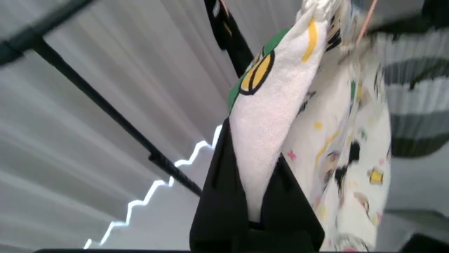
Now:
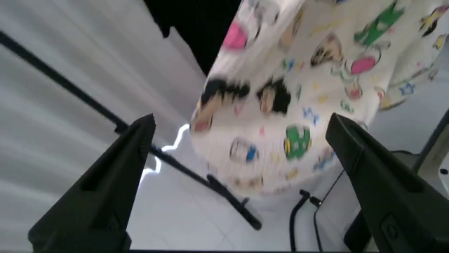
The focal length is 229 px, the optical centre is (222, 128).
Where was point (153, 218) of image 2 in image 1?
[161, 234]
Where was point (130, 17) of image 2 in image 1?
[167, 38]
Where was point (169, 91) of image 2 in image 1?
[193, 109]
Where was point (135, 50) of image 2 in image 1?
[167, 69]
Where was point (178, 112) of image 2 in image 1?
[198, 130]
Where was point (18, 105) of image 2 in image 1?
[53, 111]
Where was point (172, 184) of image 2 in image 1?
[184, 202]
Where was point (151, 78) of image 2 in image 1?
[178, 95]
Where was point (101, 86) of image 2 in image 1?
[130, 99]
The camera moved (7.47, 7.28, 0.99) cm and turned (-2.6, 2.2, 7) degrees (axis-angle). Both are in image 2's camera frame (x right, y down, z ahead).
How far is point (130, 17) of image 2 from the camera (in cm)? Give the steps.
In image 1: (167, 38)
Lens distortion: small
Corrected for the turn = (167, 38) rotated by (2.6, -2.2, -7) degrees = (145, 33)
Disparity in y = 33 - 17 = 16 px
Pixels from centre = 33 - 128 = -95 px
Depth = (focal length * move down - pixels from centre * move ahead) / disparity = (229 * 7.28 - (-95) * 0.99) / 16 = (1667.12 - (-94.05)) / 16 = 1761.17 / 16 = 110.1 cm
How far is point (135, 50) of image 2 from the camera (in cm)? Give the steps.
In image 1: (167, 69)
Lens distortion: small
Corrected for the turn = (167, 69) rotated by (2.6, -2.2, -7) degrees = (149, 65)
Disparity in y = 65 - 50 = 15 px
Pixels from centre = 65 - 128 = -63 px
Depth = (focal length * move down - pixels from centre * move ahead) / disparity = (229 * 7.28 - (-63) * 0.99) / 15 = (1667.12 - (-62.37)) / 15 = 1729.49 / 15 = 115.3 cm
